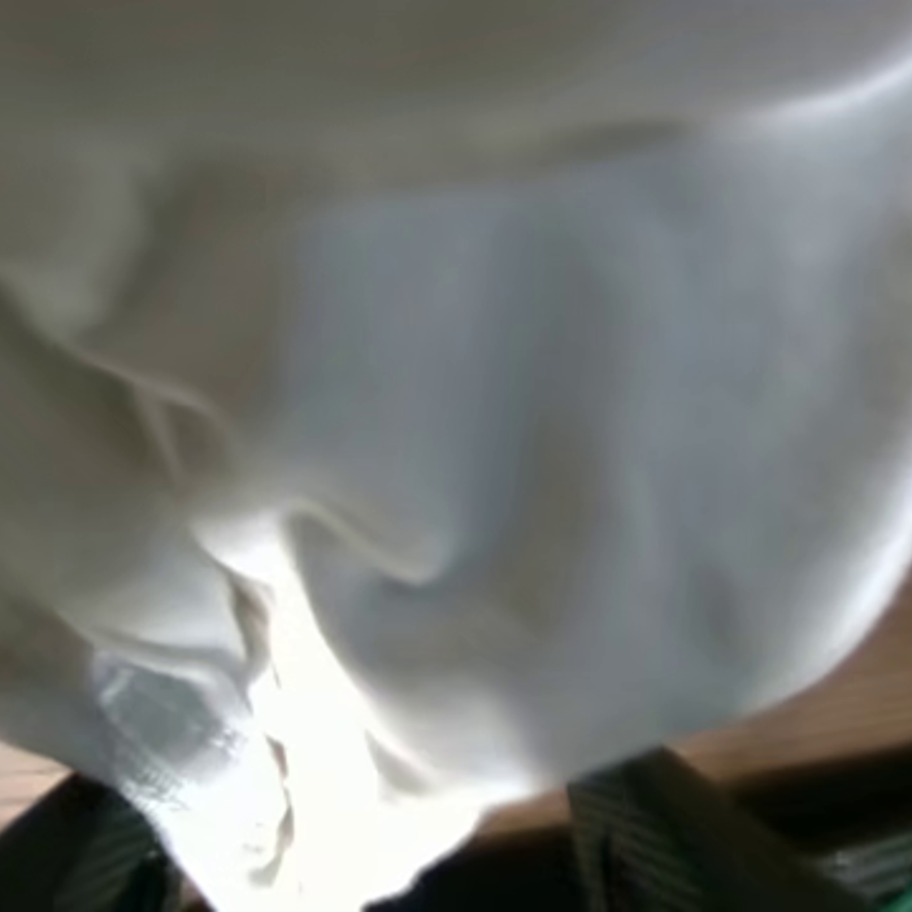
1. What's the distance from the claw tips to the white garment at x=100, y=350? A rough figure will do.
About 55 mm
